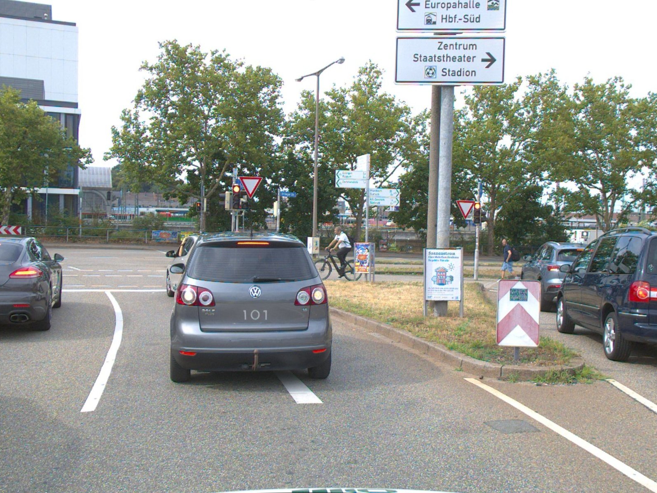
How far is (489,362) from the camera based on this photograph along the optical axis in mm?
7814

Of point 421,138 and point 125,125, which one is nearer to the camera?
point 125,125

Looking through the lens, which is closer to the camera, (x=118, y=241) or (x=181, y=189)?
(x=118, y=241)

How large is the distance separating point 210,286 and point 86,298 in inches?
374

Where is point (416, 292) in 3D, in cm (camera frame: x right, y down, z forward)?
(226, 112, 1720)

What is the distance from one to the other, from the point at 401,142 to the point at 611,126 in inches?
780

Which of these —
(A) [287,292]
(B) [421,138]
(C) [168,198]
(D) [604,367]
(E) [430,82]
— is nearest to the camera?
(A) [287,292]

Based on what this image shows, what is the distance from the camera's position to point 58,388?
6507 millimetres

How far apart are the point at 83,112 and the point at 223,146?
973 inches

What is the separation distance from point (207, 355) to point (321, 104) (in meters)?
44.2

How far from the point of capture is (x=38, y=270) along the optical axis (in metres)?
9.78

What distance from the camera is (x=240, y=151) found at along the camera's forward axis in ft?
141

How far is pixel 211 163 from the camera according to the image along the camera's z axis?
43196mm

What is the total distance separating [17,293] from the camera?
9289mm

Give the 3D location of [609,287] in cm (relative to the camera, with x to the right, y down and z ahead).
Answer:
(392, 55, 937)

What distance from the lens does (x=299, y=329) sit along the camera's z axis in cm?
668

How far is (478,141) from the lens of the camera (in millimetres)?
50652

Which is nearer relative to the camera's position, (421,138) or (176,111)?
(176,111)

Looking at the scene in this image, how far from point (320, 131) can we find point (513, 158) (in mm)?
15766

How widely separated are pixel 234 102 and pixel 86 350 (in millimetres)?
34883

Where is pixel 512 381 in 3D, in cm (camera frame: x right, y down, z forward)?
(206, 144, 749)

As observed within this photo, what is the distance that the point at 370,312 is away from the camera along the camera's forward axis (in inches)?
469

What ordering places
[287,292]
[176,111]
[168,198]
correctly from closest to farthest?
[287,292]
[176,111]
[168,198]
